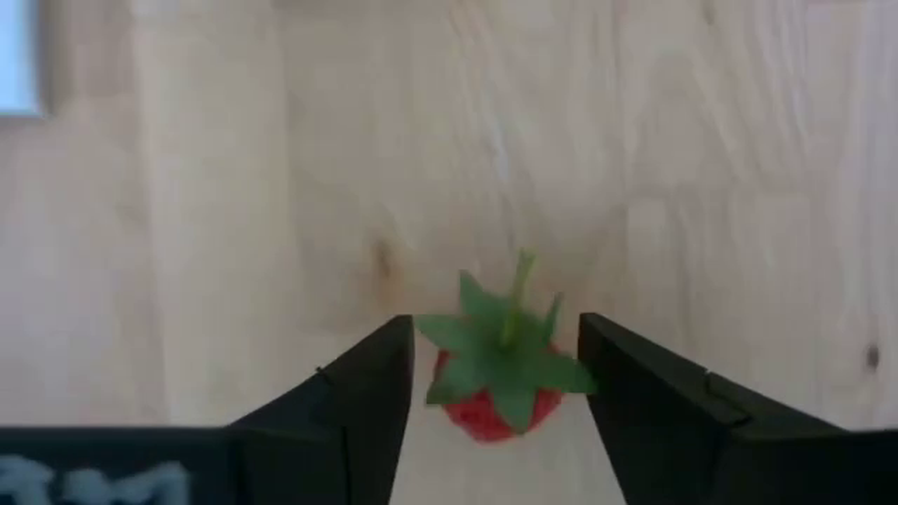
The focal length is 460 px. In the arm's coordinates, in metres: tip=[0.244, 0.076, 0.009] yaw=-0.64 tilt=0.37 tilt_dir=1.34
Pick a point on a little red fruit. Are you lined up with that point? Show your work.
Little red fruit: pixel (494, 382)
Where the gripper would land: (496, 330)
Offset right in the image ~ 0.000 m
Offset up in the image ~ -0.010 m
Image right, in the arm's axes = (cos(yaw), sin(yaw)) = (cos(-0.64), sin(-0.64)) = (0.802, -0.597)
Image up, in the arm's axes = (-sin(yaw), cos(yaw)) = (0.597, 0.802)
Move = offset right * image right + offset up * image up = 0.000 * (0.802, -0.597) + (-0.010) * (0.597, 0.802) = (-0.006, -0.008) m
Target = tip + move = (0.244, 0.076) + (-0.006, -0.008) = (0.238, 0.068) m
Distance to move = sqrt((-0.006)**2 + (-0.008)**2) = 0.010 m
Lined up (within 0.02 m)? 0.010 < 0.02, so yes
